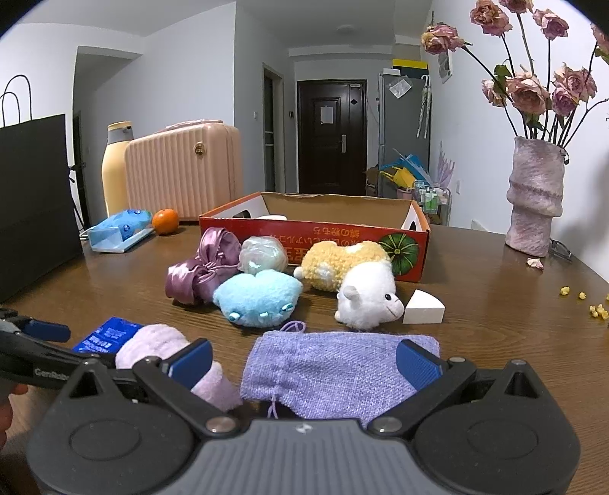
Find any box. Give the pixel, then the depth in cm. column 316, row 228, 35.6 cm
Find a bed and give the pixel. I don't see a bed.
Which one is closer up, the surface at column 352, row 77 or the surface at column 409, row 70? The surface at column 409, row 70.
How far does the camera sit from the purple pouch at column 335, row 371? Report lengths in cm. 17.5 cm.
